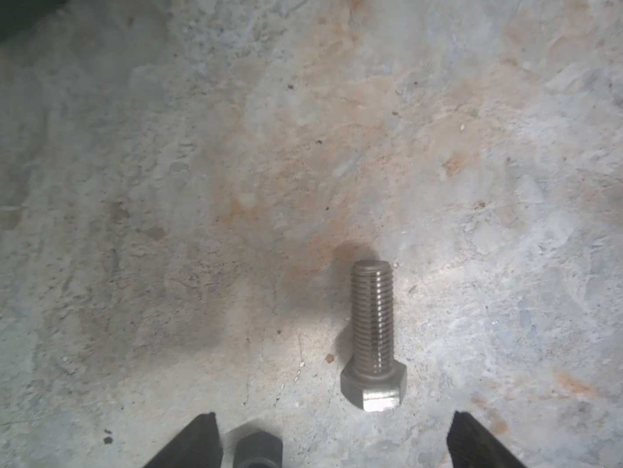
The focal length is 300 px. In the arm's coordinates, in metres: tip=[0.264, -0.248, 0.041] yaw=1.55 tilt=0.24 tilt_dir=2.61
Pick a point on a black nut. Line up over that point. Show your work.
Black nut: pixel (257, 462)
Spot straight below the gripper: (322, 360)
Error right in the image ≈ -0.029 m
Error up in the image ≈ -0.040 m
Image right, in the arm's axes = (cos(yaw), sin(yaw)) = (cos(1.55), sin(1.55)) = (0.021, 1.000)
Image up, in the arm's axes = (-sin(yaw), cos(yaw)) = (-1.000, 0.021)
Move = error right × image right + error up × image up = -0.029 × (0.021, 1.000) + (-0.040) × (-1.000, 0.021) = (0.039, -0.030) m
New position = tip + move = (0.264, -0.248) + (0.039, -0.030) = (0.303, -0.278) m
Length of the move = √(0.039² + (-0.030)²) = 0.049 m
Lined up before the move (within 0.02 m)? 0.049 ≥ 0.02, so no
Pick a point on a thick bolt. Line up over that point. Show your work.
Thick bolt: pixel (374, 334)
Spot straight below the gripper: (322, 360)
Error right in the image ≈ 0.018 m
Error up in the image ≈ 0.019 m
Image right, in the arm's axes = (cos(yaw), sin(yaw)) = (cos(1.55), sin(1.55)) = (0.021, 1.000)
Image up, in the arm's axes = (-sin(yaw), cos(yaw)) = (-1.000, 0.021)
Move = error right × image right + error up × image up = 0.018 × (0.021, 1.000) + 0.019 × (-1.000, 0.021) = (-0.019, 0.018) m
New position = tip + move = (0.264, -0.248) + (-0.019, 0.018) = (0.245, -0.230) m
Length of the move = √((-0.019)² + 0.018²) = 0.026 m
Lined up before the move (within 0.02 m)? 0.026 ≥ 0.02, so no
